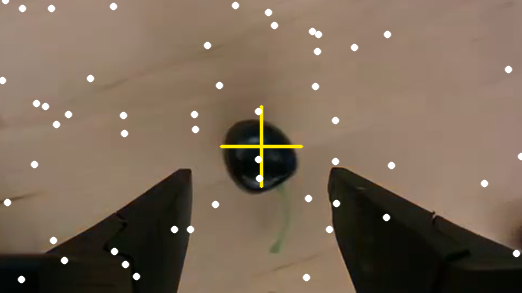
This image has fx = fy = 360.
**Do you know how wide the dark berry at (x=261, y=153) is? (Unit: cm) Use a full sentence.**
The dark berry at (x=261, y=153) has a width of 2.3 centimetres.

